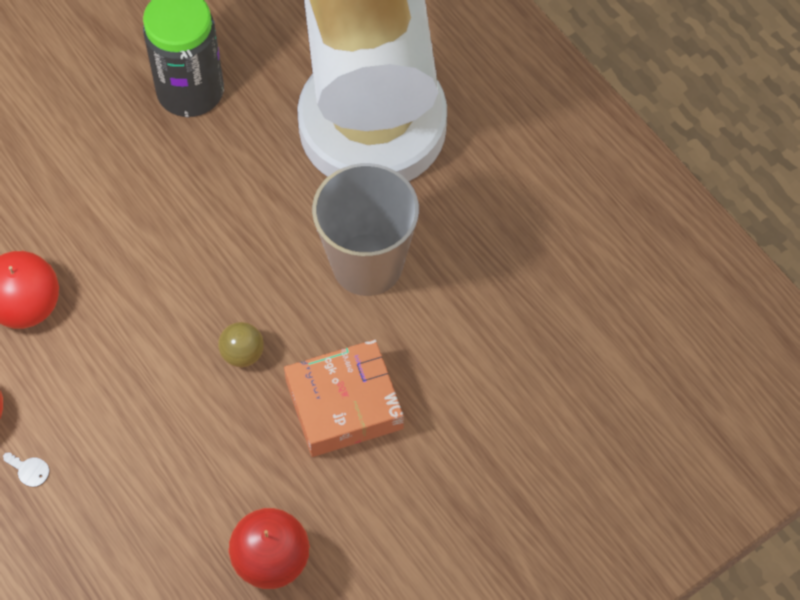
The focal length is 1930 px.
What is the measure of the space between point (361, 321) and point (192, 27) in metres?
0.302

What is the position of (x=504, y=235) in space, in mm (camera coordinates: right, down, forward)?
(96, -59, 1766)

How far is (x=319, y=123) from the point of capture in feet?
5.835

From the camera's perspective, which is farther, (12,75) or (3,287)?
(12,75)

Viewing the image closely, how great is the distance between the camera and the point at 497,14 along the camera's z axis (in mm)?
1874

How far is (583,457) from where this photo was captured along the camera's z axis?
1668 millimetres

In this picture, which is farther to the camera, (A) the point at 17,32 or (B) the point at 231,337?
(A) the point at 17,32

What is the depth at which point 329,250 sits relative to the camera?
1665 mm

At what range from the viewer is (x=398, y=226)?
1.726 meters

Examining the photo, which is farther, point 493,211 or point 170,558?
point 493,211

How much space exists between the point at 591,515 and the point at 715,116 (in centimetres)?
131.7

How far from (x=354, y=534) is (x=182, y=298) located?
0.274 m

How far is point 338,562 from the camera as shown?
1.626 metres

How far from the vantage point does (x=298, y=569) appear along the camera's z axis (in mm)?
1584

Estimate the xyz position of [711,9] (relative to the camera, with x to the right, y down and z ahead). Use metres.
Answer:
(0.473, -0.441, 2.928)

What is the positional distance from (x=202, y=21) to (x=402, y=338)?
1.098 ft

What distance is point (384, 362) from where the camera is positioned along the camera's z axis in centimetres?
170.9
